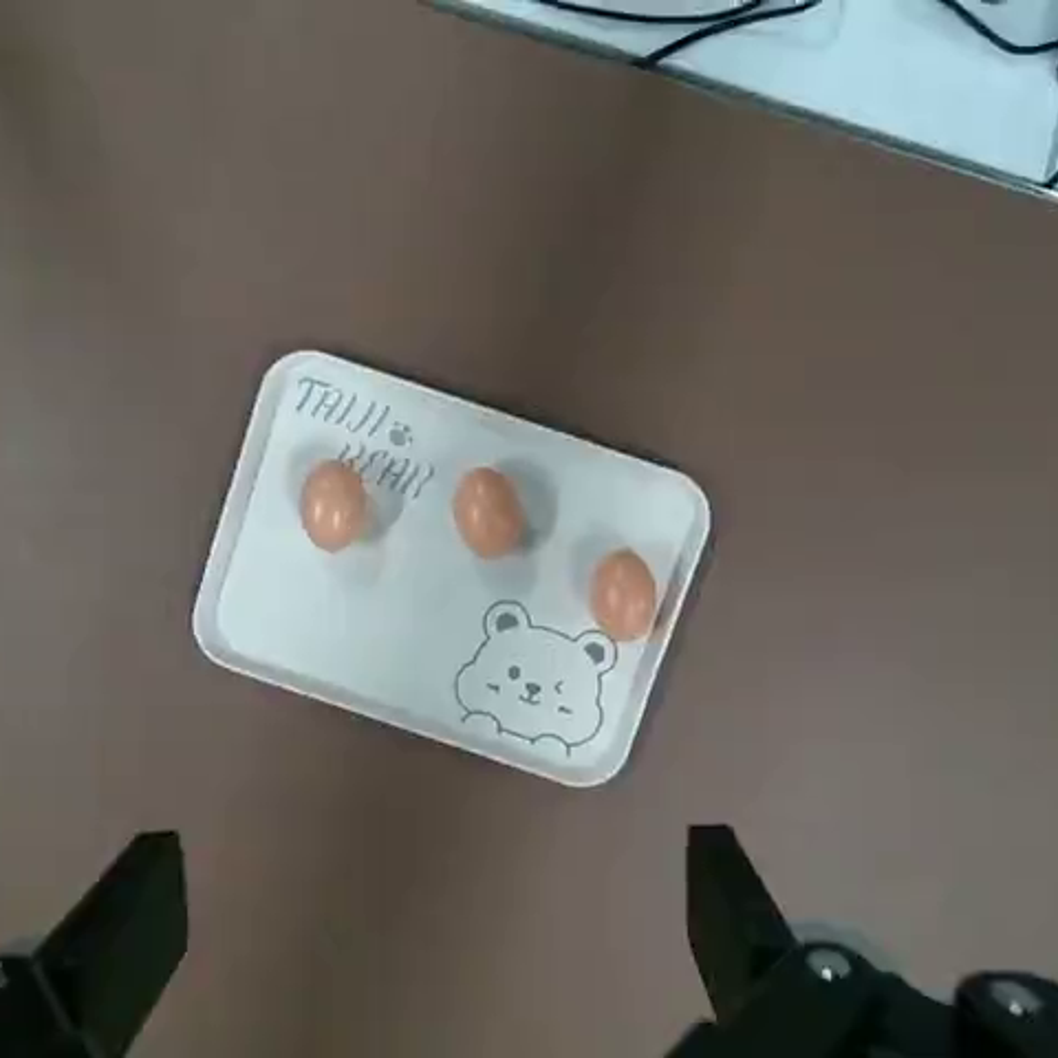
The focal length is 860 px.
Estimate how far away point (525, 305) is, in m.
0.564
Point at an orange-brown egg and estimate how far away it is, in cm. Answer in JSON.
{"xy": [333, 494], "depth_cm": 53.9}
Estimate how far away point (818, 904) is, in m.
0.582
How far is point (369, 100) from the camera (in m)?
0.559
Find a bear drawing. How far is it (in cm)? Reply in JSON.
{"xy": [534, 677], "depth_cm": 58.0}
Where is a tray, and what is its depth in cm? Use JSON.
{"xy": [391, 629], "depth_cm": 58.2}
